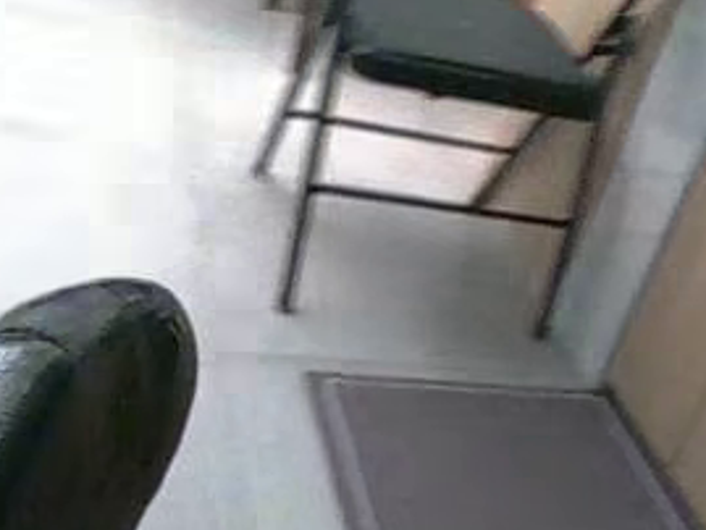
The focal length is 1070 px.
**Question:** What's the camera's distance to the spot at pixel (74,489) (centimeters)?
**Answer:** It's roughly 7.7 centimeters from the lens.

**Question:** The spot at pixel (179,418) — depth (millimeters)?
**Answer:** 104 millimeters from the camera.

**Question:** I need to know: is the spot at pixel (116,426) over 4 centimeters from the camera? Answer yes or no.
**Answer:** Yes

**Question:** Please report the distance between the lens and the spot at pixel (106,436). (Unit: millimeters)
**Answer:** That's 83 millimeters.

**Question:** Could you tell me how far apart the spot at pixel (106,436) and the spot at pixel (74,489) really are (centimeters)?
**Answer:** Roughly 0.7 centimeters in a straight line.

